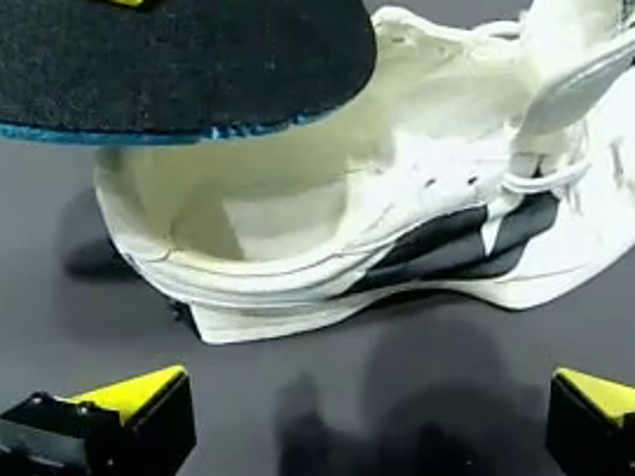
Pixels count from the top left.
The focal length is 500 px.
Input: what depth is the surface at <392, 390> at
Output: 22.9 centimetres
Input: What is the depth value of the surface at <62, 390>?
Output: 24.7 centimetres
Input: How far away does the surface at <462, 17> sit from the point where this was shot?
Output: 29.2 centimetres
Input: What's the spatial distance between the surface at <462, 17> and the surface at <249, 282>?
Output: 23.1 centimetres
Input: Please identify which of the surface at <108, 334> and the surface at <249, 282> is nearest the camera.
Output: the surface at <249, 282>
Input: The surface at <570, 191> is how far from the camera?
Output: 18.3 centimetres
